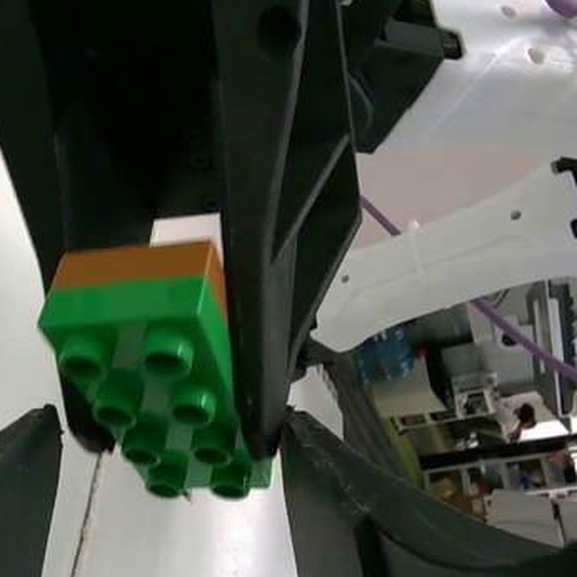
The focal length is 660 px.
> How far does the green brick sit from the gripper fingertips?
40 millimetres
